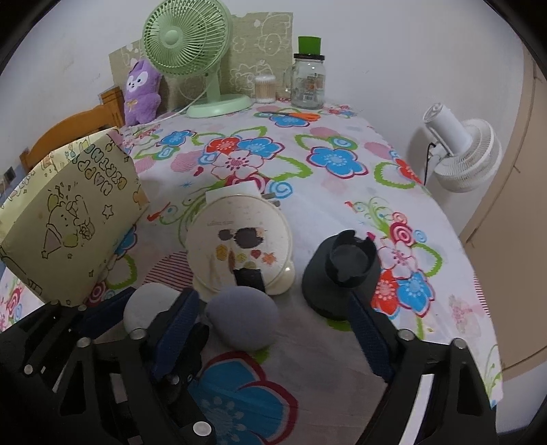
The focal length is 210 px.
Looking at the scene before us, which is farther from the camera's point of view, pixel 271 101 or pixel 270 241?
pixel 271 101

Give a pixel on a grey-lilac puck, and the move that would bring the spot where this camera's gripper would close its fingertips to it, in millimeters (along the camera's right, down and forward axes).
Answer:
(242, 316), offset (-17, 9, -19)

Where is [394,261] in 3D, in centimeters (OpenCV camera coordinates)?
(10.1, 2.2, 15.1)

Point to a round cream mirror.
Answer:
[239, 245]

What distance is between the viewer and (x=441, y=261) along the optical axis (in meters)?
0.147

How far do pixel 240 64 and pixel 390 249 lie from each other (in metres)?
0.602

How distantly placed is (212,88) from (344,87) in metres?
0.377

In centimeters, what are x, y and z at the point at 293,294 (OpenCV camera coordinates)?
(1.5, 4.0, 13.8)

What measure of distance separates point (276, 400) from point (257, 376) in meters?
0.019

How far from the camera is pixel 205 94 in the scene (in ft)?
1.700

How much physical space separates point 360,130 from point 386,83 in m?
0.339

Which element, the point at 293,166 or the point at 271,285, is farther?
the point at 293,166

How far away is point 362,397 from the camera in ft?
0.286

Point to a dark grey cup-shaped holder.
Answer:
(342,274)

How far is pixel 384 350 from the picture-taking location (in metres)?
0.064

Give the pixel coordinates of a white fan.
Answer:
[461,154]

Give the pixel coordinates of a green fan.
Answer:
(191, 51)

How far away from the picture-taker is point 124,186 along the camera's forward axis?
0.160 meters

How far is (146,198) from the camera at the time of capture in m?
0.198

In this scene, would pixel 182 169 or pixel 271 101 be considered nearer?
pixel 182 169

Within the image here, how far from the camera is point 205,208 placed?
0.484 feet

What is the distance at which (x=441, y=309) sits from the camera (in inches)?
4.64
